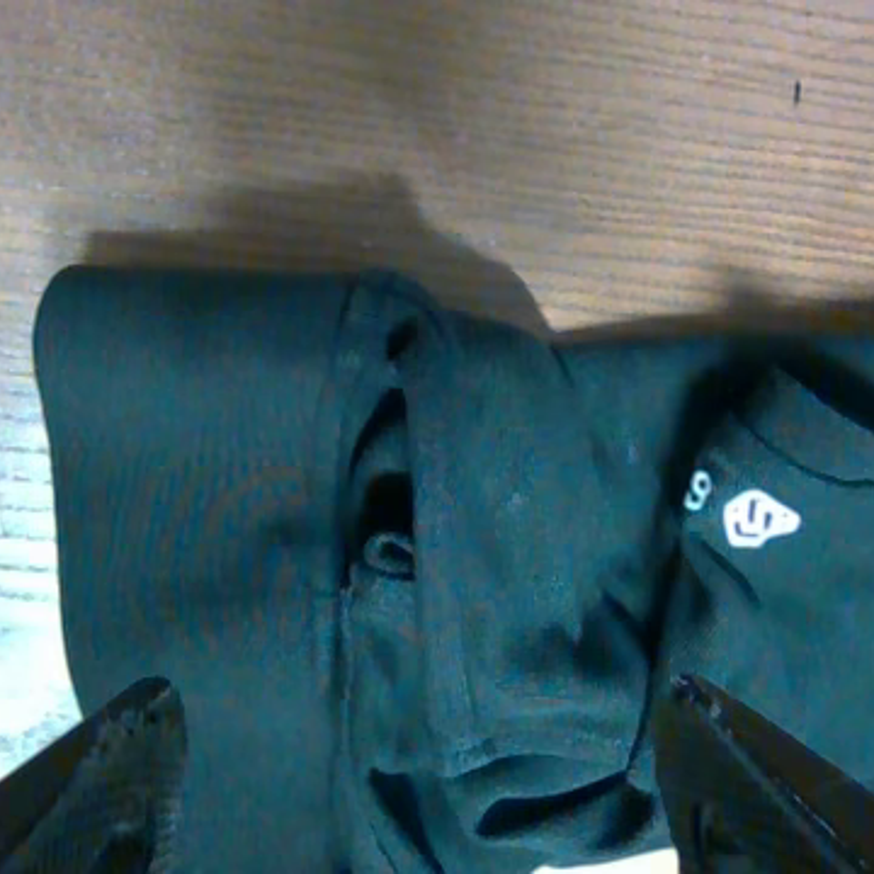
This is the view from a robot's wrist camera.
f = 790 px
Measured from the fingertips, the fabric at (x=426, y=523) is 76 mm away.
